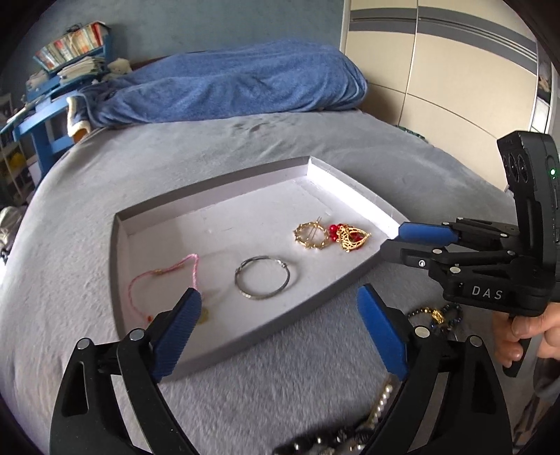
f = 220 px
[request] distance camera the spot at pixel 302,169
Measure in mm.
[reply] 326mm
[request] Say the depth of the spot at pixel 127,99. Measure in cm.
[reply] 57.9cm
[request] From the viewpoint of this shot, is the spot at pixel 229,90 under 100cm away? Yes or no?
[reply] yes
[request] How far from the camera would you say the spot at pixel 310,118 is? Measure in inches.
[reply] 28.2in
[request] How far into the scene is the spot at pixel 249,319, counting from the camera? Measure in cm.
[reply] 16.3cm
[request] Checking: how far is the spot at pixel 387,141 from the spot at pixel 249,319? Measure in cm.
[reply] 66.9cm
